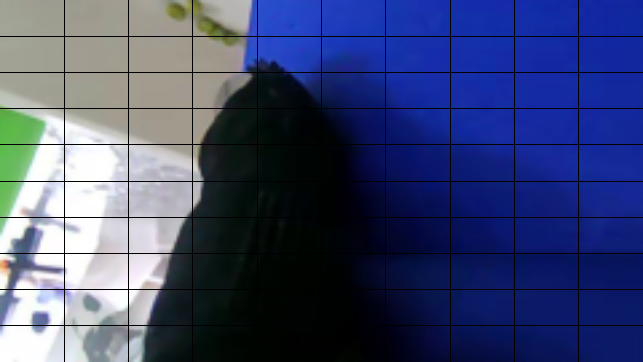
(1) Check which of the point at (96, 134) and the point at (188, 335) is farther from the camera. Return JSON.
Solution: {"value": "point at (96, 134)"}
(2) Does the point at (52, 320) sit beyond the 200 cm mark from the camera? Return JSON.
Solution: {"value": false}
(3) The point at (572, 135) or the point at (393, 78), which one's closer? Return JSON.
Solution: {"value": "point at (572, 135)"}
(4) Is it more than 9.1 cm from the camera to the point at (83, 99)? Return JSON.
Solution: {"value": true}
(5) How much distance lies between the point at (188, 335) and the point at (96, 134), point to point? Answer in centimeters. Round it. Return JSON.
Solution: {"value_cm": 16}
